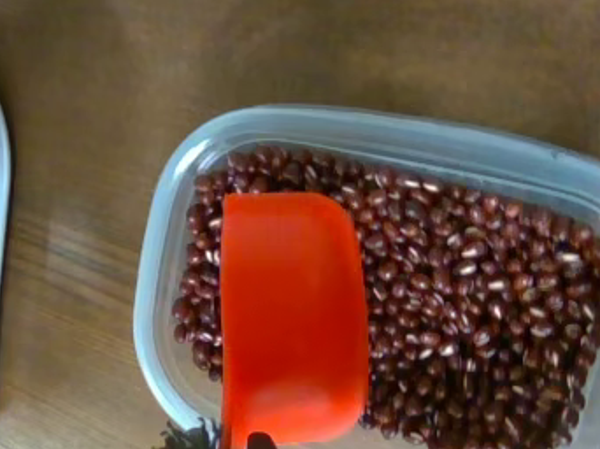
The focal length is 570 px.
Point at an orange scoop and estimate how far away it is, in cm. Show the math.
Position in the image: (290, 267)
Opposite edges: (224, 343), (368, 341)
Size in the image = √((368 − 224)² + (343 − 341)²) = 144 px
Physical size ≈ 2.7 cm
Distance = focal length × physical size ÷ size in the image = 570 × 2.7 ÷ 144 = 10.7 cm
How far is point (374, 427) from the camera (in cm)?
20.6
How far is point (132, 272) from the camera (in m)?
0.297
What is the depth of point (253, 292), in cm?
10.3
